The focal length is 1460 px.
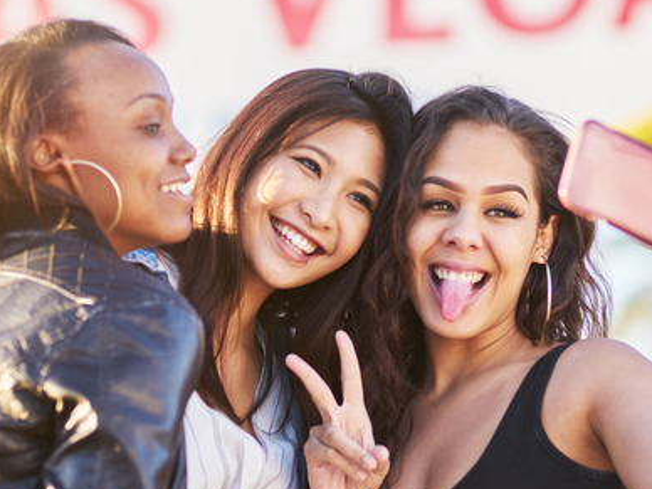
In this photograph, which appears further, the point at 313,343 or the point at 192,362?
the point at 313,343

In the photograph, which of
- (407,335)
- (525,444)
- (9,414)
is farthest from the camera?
(407,335)

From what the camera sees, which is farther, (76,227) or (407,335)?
(407,335)

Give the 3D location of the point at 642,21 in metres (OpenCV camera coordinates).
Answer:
(1.68, -1.19, 7.83)

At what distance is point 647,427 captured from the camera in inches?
95.8

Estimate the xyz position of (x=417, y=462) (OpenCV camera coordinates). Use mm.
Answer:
(174, 417, 2787)

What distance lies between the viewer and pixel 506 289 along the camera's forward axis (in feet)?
9.35

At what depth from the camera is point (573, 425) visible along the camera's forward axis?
259 cm

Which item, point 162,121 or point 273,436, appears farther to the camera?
point 273,436

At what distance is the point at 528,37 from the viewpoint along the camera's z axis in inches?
316

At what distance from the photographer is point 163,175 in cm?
224

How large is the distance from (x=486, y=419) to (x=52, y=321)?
1.04 metres

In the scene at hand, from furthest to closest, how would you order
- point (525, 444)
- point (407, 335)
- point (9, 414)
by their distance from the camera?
point (407, 335)
point (525, 444)
point (9, 414)

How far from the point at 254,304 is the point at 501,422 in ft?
1.94

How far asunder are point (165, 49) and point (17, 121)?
6.48 m

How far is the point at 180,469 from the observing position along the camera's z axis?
200cm

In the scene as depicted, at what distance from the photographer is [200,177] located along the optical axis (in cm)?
305

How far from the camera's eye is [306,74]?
307 cm

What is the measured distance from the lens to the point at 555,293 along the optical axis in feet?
9.83

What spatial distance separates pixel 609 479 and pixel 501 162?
2.25ft

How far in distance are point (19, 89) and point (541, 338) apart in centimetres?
127

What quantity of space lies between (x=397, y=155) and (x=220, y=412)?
71cm

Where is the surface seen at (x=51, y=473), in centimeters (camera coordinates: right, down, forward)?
(-36, 30, 190)
